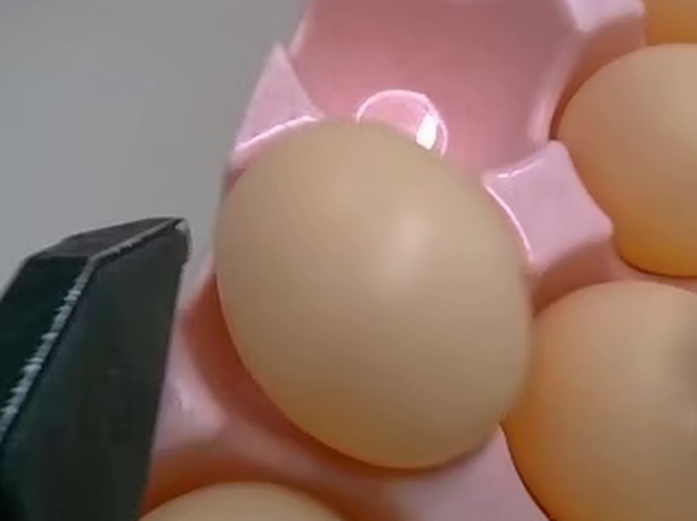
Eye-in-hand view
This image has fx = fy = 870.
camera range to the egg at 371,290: 0.10 metres.
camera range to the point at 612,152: 0.13 metres.
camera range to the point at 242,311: 0.10 metres.
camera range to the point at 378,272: 0.10 metres.
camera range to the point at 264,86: 0.13 metres.
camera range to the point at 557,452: 0.11 metres.
